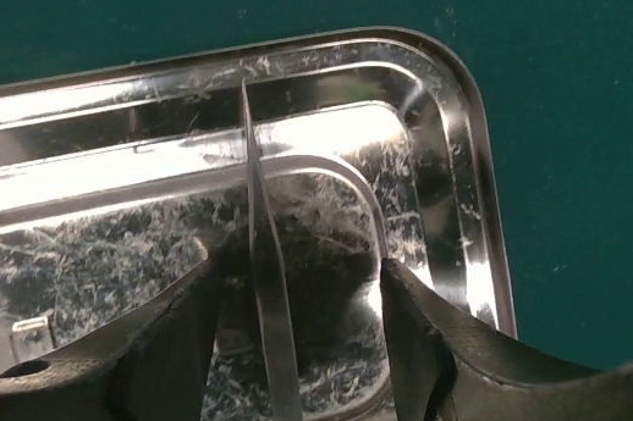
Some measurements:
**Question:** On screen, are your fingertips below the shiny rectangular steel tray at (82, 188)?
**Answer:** Yes.

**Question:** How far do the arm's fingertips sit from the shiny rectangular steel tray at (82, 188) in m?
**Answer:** Around 0.073 meters, I'd say.

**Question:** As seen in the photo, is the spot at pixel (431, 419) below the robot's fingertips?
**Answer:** Yes.

